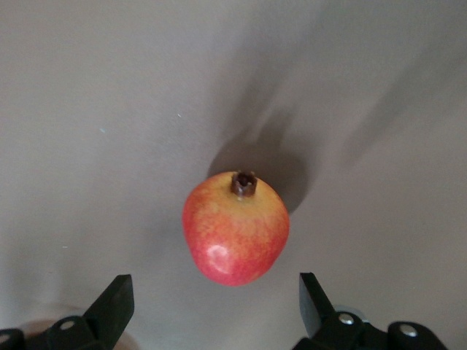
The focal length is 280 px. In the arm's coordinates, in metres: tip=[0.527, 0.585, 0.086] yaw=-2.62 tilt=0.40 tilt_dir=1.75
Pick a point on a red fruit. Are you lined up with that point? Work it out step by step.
Red fruit: pixel (236, 218)
Going straight down, the gripper lands at: (219, 265)
Gap right in the image ≈ 0.009 m
Gap up in the image ≈ 0.026 m
Image right, in the arm's axes = (cos(yaw), sin(yaw)) = (cos(-2.62), sin(-2.62)) = (-0.867, -0.498)
Image up, in the arm's axes = (-sin(yaw), cos(yaw)) = (0.498, -0.867)
Move = gap right × image right + gap up × image up = 0.009 × (-0.867, -0.498) + 0.026 × (0.498, -0.867) = (0.005, -0.027) m
New position = tip + move = (0.527, 0.585) + (0.005, -0.027) = (0.532, 0.558) m
Distance to move = √(0.005² + (-0.027)²) = 0.027 m
Lined up (within 0.02 m)? 0.027 ≥ 0.02, so no
